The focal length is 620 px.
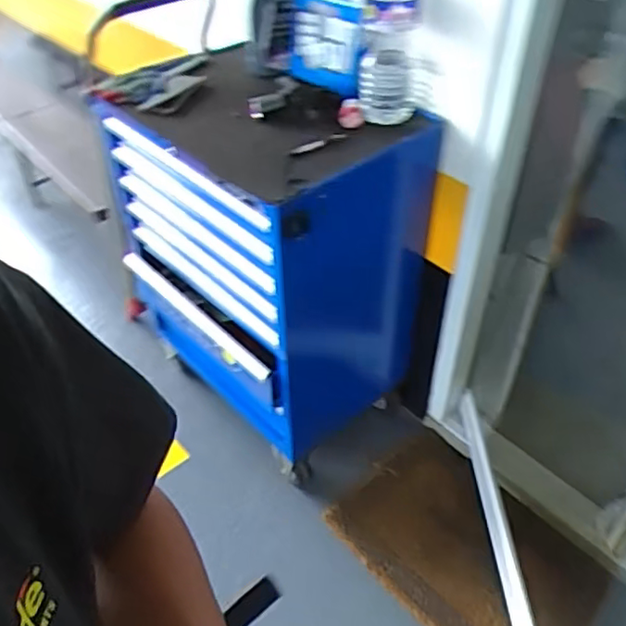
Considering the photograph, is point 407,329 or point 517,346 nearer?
point 517,346

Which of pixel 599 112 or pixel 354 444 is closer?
pixel 599 112

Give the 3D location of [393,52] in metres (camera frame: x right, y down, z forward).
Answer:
(0.171, -0.556, 1.320)

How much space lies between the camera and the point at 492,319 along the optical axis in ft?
6.443

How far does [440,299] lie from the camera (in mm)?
1737

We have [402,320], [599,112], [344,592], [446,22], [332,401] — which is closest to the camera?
[446,22]

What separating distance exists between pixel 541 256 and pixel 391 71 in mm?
983

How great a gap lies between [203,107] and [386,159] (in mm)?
460

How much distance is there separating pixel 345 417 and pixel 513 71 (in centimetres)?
117.1

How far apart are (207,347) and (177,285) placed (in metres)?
0.188

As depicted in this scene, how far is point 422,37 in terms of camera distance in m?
1.284

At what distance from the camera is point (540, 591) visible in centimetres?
173.9

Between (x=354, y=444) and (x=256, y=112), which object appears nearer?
(x=256, y=112)

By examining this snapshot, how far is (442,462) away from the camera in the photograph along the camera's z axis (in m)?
1.836

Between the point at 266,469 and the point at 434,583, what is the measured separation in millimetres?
572

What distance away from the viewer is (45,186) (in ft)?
7.746

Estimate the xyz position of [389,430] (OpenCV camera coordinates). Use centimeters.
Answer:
(24.5, 37.6, 198.3)

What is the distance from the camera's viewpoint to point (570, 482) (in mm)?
1761

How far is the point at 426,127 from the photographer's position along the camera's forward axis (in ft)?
4.411

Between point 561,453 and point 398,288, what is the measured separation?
67.3cm

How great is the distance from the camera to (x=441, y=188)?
1.464 metres

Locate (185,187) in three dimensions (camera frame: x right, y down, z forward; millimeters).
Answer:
(-293, -288, 1421)

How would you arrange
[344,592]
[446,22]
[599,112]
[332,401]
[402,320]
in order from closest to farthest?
[446,22] → [599,112] → [344,592] → [402,320] → [332,401]
